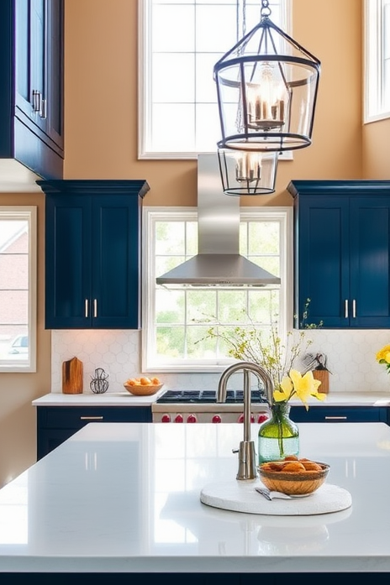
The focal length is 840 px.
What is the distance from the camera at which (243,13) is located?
2970mm

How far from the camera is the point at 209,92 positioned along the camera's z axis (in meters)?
6.53

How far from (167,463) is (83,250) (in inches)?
123

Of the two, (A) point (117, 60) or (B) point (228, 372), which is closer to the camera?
(B) point (228, 372)

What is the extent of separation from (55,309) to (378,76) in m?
2.97

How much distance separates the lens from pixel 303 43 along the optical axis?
6.40 m

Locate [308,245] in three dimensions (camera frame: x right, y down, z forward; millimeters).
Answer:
(818, -337, 5979)

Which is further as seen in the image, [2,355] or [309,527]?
[2,355]

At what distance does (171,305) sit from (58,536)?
431cm

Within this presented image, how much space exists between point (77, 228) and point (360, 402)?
233 cm

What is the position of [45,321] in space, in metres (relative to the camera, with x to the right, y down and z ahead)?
(-1.05, 0.21, 6.00)

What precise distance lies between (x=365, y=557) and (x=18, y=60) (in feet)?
12.0

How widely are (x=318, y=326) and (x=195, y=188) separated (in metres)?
1.42

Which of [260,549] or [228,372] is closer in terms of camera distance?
[260,549]

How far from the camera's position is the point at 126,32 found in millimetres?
6471

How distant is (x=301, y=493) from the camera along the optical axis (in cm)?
241

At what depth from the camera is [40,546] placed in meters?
2.01

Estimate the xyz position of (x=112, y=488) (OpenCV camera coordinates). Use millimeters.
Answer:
(-263, 627, 2681)

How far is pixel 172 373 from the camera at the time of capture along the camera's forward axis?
6272 millimetres

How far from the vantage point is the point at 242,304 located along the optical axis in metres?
6.38

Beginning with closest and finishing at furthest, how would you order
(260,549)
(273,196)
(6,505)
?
(260,549) < (6,505) < (273,196)

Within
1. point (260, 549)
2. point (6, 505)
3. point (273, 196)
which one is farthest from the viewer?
point (273, 196)

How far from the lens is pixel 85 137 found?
6.43m
